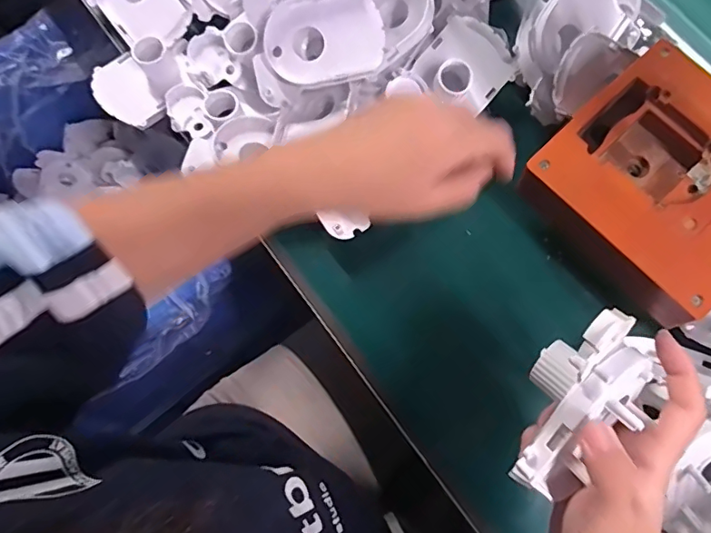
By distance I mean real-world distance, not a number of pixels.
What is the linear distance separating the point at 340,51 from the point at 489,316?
0.753ft

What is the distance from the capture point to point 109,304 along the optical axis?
0.31 m

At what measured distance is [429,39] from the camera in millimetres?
399

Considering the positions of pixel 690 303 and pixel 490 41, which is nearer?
pixel 690 303

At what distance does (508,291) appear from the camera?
380 mm

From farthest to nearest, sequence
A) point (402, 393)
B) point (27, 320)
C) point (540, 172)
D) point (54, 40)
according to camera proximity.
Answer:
1. point (54, 40)
2. point (402, 393)
3. point (540, 172)
4. point (27, 320)

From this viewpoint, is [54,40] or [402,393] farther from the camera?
[54,40]

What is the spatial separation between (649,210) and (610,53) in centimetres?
13.9

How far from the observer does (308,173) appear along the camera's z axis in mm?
284

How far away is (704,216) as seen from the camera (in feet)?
1.01

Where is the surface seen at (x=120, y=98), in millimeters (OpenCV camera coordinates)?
(-189, -139, 449)

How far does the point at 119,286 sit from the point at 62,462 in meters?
0.10

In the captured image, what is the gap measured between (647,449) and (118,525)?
0.24 m

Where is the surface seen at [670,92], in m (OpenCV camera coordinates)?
(0.223, -0.123, 0.328)

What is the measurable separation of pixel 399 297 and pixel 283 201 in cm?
13.3

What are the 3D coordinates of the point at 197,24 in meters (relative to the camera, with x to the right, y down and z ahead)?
(-0.128, -0.203, 0.445)

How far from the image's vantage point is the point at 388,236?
1.272ft

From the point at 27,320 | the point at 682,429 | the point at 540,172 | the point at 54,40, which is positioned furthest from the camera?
the point at 54,40

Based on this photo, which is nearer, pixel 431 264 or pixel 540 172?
pixel 540 172

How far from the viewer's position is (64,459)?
26.1 cm

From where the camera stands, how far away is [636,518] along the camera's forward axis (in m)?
0.21

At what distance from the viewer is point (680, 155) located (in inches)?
13.51

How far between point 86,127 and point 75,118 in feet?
0.06
